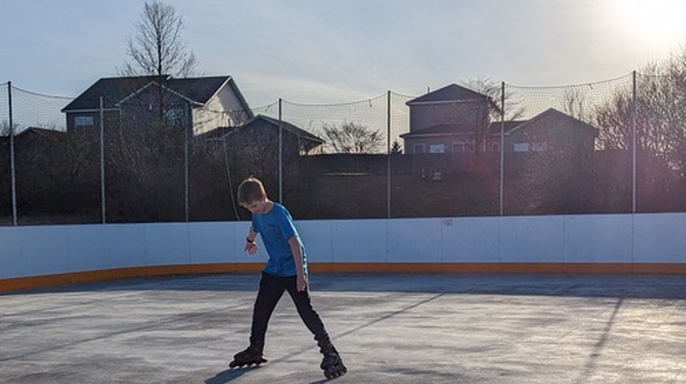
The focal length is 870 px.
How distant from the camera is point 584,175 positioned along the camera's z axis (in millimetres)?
22238

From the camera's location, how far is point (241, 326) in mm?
10977

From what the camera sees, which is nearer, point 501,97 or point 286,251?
point 286,251

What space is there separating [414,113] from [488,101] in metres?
19.9

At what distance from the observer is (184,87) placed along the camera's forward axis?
105 ft

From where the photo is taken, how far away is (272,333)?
33.7 feet

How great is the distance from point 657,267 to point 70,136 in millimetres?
14957

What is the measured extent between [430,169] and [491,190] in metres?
2.28

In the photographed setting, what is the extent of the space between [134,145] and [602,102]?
38.9 ft

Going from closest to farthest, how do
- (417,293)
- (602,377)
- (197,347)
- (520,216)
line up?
(602,377), (197,347), (417,293), (520,216)

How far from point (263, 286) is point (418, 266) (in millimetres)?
12789

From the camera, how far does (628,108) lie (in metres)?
21.0

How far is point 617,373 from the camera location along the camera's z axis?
7.47 metres

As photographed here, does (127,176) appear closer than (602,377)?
No

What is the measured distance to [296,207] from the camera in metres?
23.6

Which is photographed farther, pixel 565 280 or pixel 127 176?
pixel 127 176

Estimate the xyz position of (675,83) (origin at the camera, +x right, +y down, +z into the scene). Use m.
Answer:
(8.57, -2.80, 22.35)

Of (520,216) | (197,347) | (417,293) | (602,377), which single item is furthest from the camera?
(520,216)

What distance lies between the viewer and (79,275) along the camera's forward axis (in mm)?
19355

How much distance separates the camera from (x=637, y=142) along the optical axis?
20.8 m

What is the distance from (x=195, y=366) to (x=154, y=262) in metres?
13.2

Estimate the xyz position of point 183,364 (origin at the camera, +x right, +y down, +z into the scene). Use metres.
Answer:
(-1.54, 1.66, 8.33)

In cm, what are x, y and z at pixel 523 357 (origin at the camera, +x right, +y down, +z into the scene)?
(174, 159, 833)
